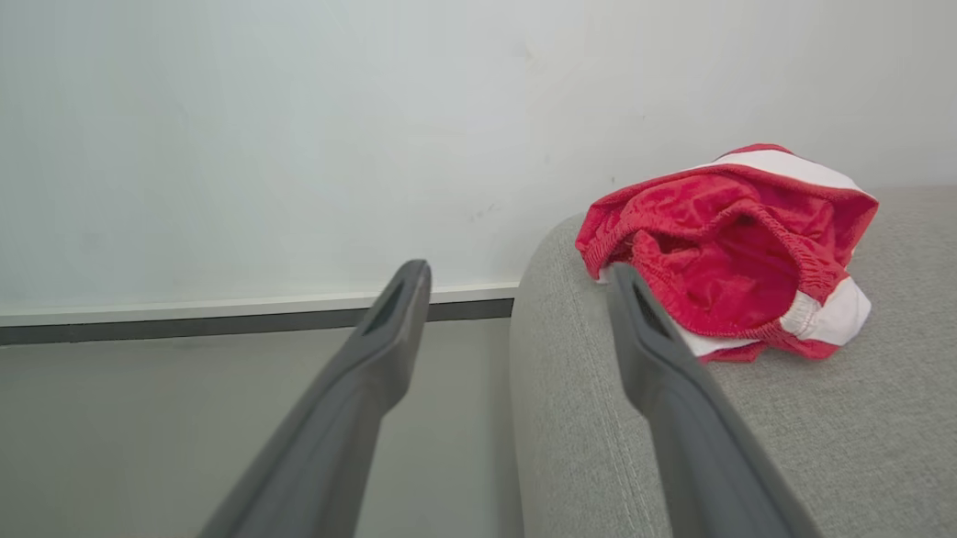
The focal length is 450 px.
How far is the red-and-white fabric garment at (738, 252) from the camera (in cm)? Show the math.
Physical size: about 16.6 cm
Edges: (580, 252), (852, 252)
Size in the image = 852 - 580 = 272 px
Depth = focal length * physical size / size in the image = 450 * 16.6 / 272 = 27.5 cm
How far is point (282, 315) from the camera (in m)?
0.728
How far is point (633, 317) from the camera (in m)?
0.088
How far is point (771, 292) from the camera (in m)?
0.240
